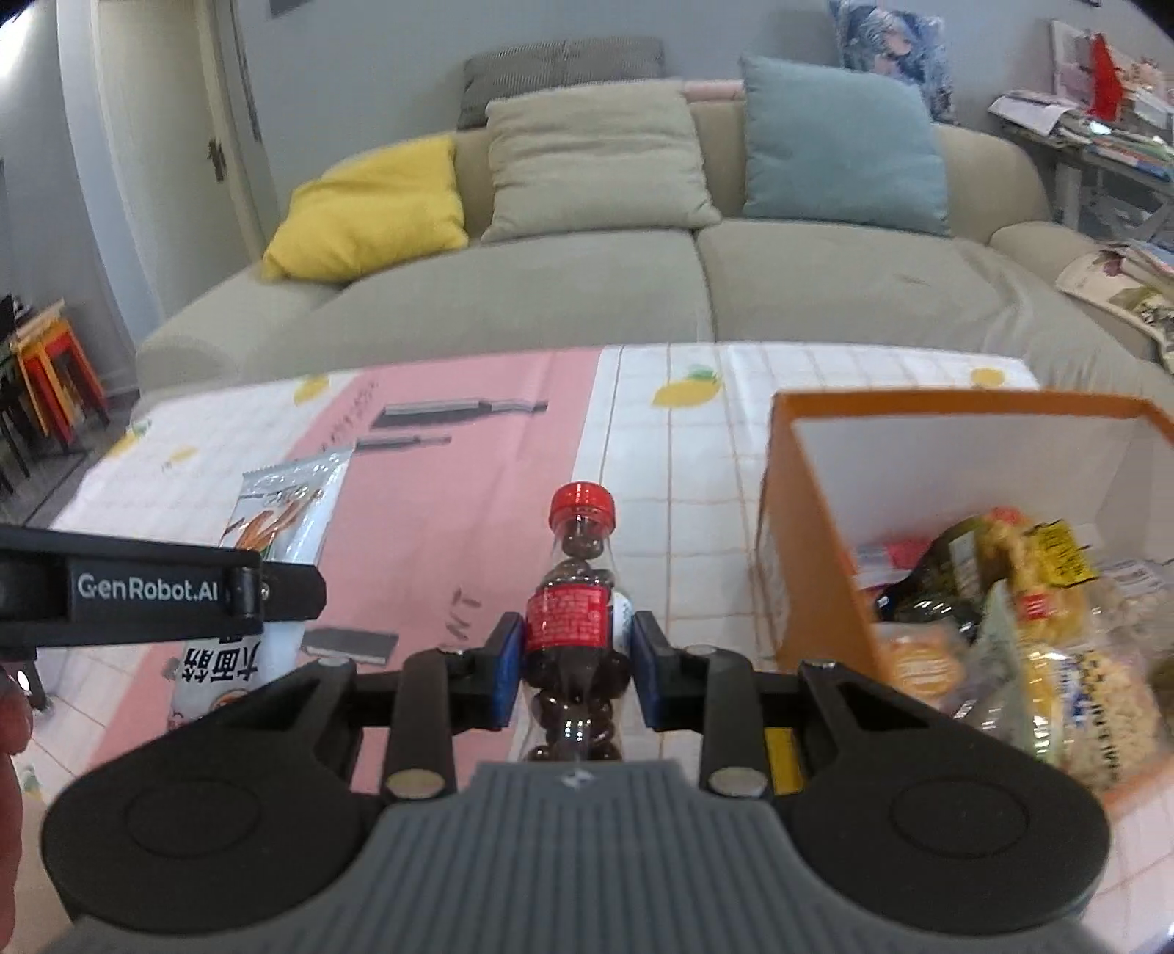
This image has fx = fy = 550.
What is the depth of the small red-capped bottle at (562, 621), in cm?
13.1
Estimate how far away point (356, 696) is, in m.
0.082
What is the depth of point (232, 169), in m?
2.061
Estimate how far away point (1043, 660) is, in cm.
15.3
